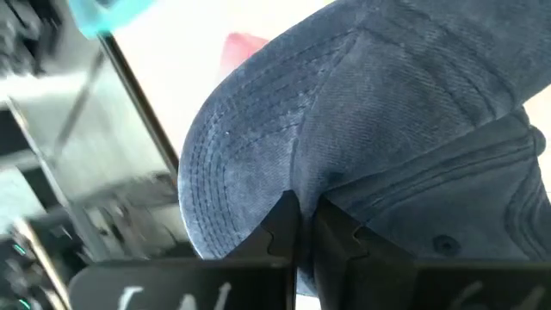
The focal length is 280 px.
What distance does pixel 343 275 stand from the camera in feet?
0.21

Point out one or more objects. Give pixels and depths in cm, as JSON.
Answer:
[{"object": "blue denim hat", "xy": [370, 139], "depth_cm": 9.9}]

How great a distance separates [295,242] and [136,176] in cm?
279.2

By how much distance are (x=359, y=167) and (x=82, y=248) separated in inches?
111.57

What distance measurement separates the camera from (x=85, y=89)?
257.5cm

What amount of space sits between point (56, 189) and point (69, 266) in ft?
6.08

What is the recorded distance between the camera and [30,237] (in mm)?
1794

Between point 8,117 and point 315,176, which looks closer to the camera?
point 315,176

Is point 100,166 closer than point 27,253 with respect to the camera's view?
No

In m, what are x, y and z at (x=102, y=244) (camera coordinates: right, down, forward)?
(-1.419, 0.708, 2.240)

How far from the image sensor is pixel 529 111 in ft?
0.73

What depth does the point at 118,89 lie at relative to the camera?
2.24 metres

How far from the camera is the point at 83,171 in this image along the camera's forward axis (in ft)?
10.60

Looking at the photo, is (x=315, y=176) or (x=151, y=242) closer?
(x=315, y=176)

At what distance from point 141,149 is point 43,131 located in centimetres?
229.2

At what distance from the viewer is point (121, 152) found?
8.375 feet

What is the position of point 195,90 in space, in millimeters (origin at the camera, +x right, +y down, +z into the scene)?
(-130, -106, 441)

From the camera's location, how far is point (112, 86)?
2.28 m
